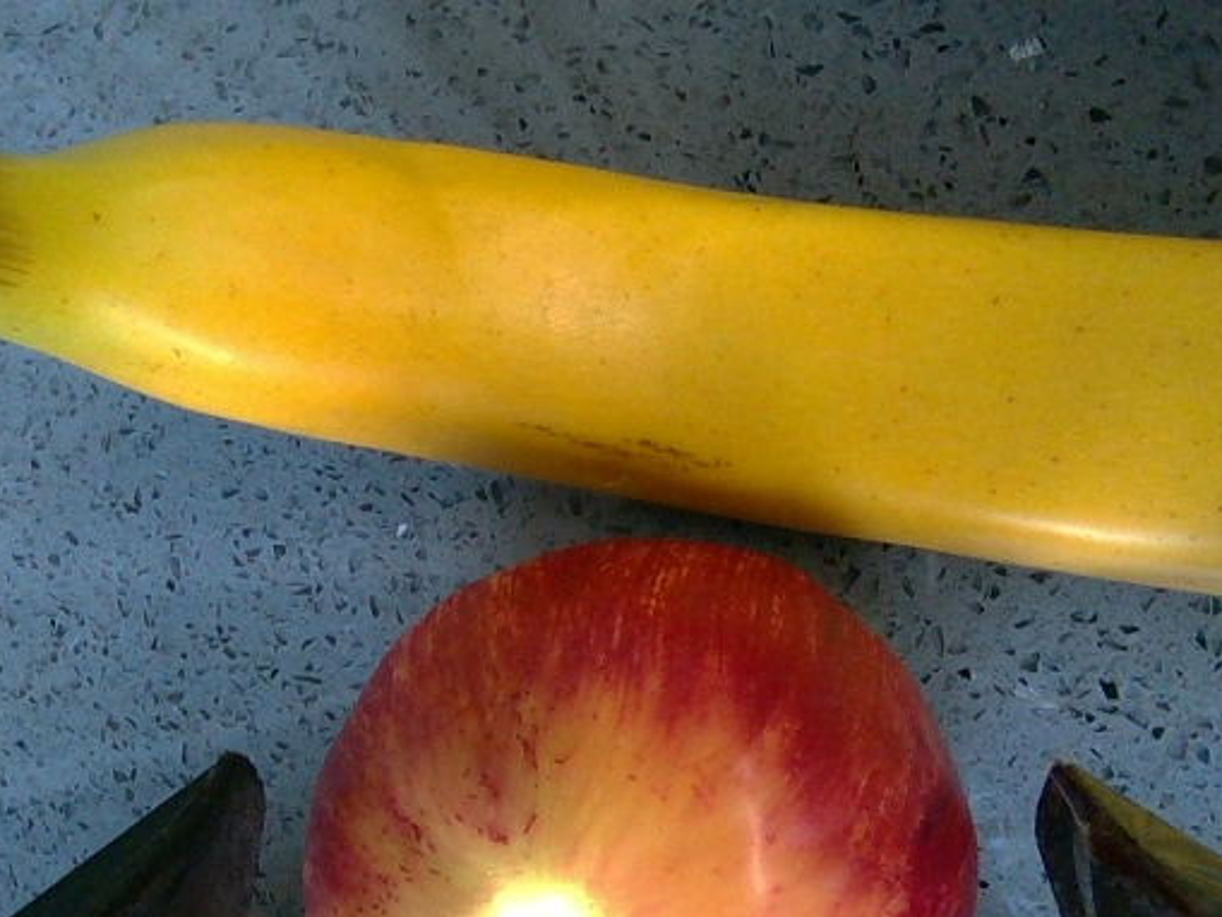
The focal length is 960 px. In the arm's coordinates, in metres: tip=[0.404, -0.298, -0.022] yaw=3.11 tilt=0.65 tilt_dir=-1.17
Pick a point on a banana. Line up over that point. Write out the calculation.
Banana: pixel (1052, 397)
Spot straight below the gripper: (636, 791)
Offset right in the picture: about 0.042 m
Offset up in the picture: about 0.042 m
Picture right, in the arm's axes = (cos(yaw), sin(yaw)) = (cos(3.11), sin(3.11)) = (-1.000, 0.032)
Picture up, in the arm's axes = (-sin(yaw), cos(yaw)) = (-0.032, -1.000)
Move = offset right * picture right + offset up * picture up = 0.042 * (-1.000, 0.032) + 0.042 * (-0.032, -1.000) = (-0.043, -0.041) m
Target = tip + move = (0.404, -0.298) + (-0.043, -0.041) = (0.361, -0.339) m
Length of the move = sqrt((-0.043)^2 + (-0.041)^2) = 0.059 m
Lined up before moving (within 0.02 m)? 0.059 >= 0.02, so no
